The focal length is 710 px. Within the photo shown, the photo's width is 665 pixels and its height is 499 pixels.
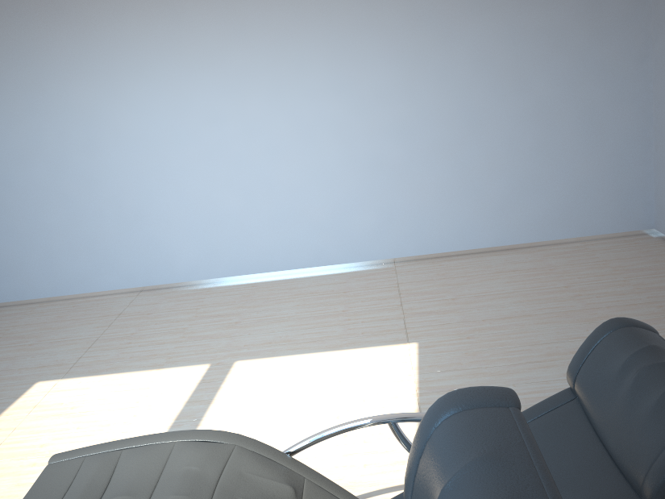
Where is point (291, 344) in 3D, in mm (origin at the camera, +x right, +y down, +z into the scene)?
(-285, 658, 4936)

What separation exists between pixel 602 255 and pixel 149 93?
13.4ft

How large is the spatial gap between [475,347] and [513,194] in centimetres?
224

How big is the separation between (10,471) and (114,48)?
376cm

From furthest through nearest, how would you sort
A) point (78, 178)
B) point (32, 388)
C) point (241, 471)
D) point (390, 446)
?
1. point (78, 178)
2. point (32, 388)
3. point (390, 446)
4. point (241, 471)

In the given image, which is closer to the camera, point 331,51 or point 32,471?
point 32,471

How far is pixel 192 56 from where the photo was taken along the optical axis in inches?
241

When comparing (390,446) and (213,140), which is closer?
(390,446)

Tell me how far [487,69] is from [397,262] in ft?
6.04

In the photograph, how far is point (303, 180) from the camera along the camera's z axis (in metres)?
6.37

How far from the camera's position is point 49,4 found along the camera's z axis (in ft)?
19.8

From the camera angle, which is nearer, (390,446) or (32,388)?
(390,446)

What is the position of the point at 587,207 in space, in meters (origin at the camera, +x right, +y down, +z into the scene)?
(2.25, -0.37, 6.35)

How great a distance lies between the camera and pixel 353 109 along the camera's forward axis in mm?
6189

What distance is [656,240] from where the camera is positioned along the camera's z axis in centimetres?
617

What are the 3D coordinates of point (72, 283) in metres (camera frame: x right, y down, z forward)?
(-2.45, 0.32, 6.69)

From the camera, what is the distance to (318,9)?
19.6 ft

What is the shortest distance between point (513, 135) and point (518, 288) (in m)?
1.49

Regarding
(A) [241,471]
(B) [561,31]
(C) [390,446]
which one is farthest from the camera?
(B) [561,31]

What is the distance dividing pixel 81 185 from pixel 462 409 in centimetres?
583

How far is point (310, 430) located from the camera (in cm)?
375

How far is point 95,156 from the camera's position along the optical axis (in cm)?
637

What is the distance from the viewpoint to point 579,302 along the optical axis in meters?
5.01
